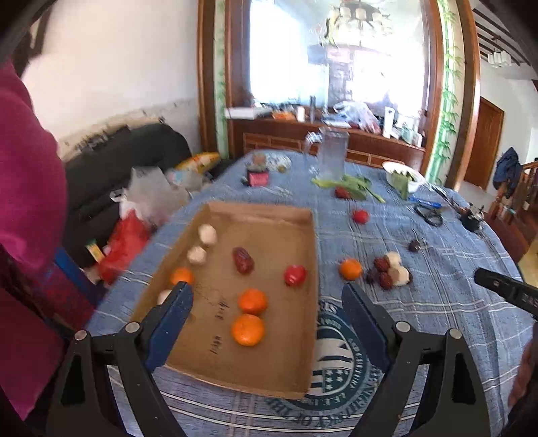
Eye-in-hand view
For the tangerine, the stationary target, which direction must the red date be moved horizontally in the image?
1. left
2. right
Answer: 2. right
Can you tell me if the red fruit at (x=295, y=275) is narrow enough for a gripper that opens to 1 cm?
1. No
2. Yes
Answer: 1. No
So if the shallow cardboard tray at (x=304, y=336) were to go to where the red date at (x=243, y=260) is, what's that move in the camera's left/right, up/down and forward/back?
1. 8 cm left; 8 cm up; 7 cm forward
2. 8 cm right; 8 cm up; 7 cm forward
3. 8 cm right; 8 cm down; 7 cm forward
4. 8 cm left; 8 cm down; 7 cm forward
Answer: 1. 8 cm left; 8 cm up; 7 cm forward
